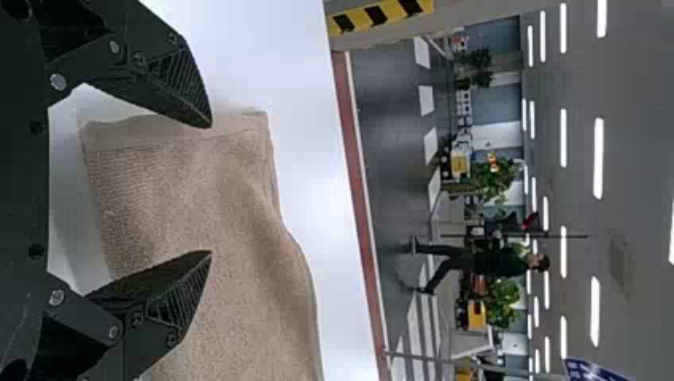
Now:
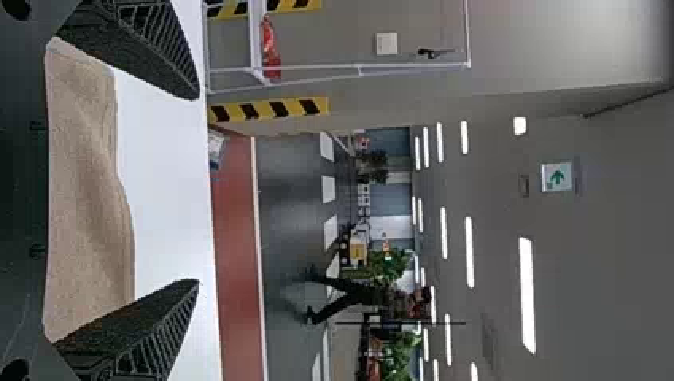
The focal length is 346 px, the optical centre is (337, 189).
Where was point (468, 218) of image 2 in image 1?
[599, 119]
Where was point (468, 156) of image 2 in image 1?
[606, 40]
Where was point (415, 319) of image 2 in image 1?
[524, 232]
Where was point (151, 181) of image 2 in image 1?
[289, 121]
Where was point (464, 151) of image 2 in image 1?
[601, 34]
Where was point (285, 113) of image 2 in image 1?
[383, 19]
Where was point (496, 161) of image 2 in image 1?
[651, 40]
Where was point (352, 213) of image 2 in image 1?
[451, 124]
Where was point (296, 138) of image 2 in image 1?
[390, 48]
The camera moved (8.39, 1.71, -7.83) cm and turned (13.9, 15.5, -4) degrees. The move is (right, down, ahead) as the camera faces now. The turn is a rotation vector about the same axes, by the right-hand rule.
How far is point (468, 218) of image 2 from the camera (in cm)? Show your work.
In image 1: (599, 119)
Lens distortion: small
Corrected for the turn = (599, 119) rotated by (-13.9, -15.5, 4) degrees = (473, 221)
Disparity in x = 473 - 468 = 5 px, too small to triangulate
Depth by eye ≈ 632.1 cm
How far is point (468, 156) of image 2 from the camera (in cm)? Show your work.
In image 1: (606, 40)
Lens distortion: small
Corrected for the turn = (606, 40) rotated by (-13.9, -15.5, 4) degrees = (474, 158)
Disparity in x = 474 - 468 = 6 px, too small to triangulate
Depth by eye ≈ 613.1 cm
